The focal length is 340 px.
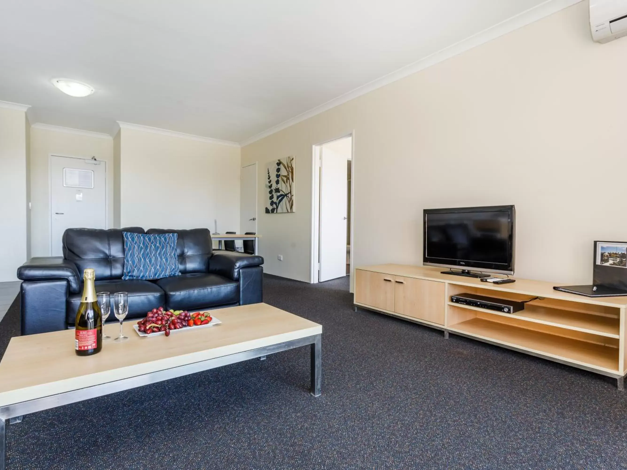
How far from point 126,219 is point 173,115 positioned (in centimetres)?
192

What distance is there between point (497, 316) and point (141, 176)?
18.3 ft

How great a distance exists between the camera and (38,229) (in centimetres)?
559

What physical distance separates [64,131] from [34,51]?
3045mm

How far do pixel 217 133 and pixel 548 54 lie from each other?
4984mm

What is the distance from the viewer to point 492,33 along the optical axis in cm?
283

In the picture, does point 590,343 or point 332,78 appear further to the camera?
point 332,78

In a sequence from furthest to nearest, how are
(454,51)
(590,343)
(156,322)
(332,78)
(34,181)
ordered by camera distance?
1. (34,181)
2. (332,78)
3. (454,51)
4. (590,343)
5. (156,322)

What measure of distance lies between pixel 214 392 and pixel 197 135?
5.45 meters

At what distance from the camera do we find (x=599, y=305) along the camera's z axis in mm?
2114

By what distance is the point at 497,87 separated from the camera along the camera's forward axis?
285cm

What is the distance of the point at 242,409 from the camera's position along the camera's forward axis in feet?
5.28

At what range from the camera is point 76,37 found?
2929 millimetres

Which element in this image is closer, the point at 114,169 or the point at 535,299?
the point at 535,299

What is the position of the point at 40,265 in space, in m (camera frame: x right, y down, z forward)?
(-1.80, 0.20, 2.19)

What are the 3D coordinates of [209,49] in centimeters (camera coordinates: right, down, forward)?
(-98, -174, 314)

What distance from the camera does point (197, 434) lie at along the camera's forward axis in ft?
4.63

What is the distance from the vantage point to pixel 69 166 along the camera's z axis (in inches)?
229

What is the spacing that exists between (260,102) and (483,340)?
3833 mm

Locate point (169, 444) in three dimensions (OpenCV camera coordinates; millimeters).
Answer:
(-579, 842, 1338)

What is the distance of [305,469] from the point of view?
1.21 m

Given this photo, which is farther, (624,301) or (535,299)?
(535,299)

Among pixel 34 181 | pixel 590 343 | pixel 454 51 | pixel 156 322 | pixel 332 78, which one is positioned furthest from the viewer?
pixel 34 181
